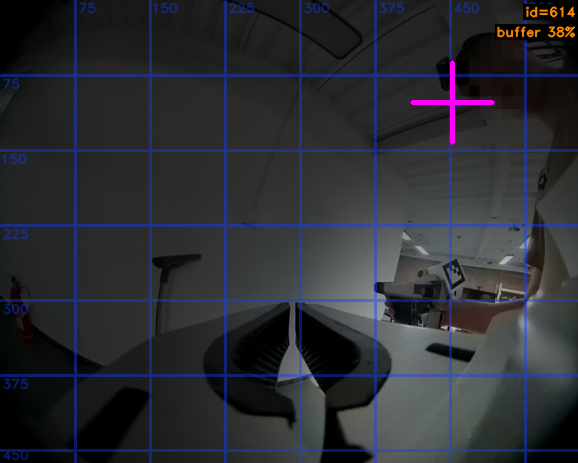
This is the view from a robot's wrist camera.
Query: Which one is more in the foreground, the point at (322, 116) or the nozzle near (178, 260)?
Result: Of the point at (322, 116) and the nozzle near (178, 260), the shallower in depth is the nozzle near (178, 260).
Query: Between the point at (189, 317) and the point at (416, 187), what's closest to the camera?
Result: Of the point at (189, 317) and the point at (416, 187), the one in front from the camera's view is the point at (189, 317).
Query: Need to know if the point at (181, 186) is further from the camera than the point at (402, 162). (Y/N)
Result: N
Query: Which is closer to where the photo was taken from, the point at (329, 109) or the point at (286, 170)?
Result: When the point at (329, 109) and the point at (286, 170) are compared by distance to the camera, the closer is the point at (286, 170).
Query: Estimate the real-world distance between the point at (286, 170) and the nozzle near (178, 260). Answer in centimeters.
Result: Measured point to point, the point at (286, 170) and the nozzle near (178, 260) are 78.9 cm apart.
